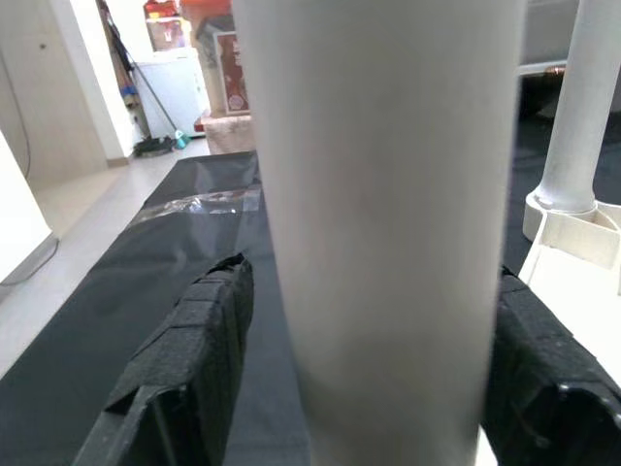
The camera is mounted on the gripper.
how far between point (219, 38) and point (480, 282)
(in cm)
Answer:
About 98.9 cm.
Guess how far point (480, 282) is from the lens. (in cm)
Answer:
6.1 cm from the camera.
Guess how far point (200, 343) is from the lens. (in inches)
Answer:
The depth is 2.6 in.
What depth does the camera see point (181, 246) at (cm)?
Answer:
Depth: 39.0 cm.
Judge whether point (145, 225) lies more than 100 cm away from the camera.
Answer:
No.
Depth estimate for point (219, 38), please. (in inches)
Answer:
Looks like 35.8 in.
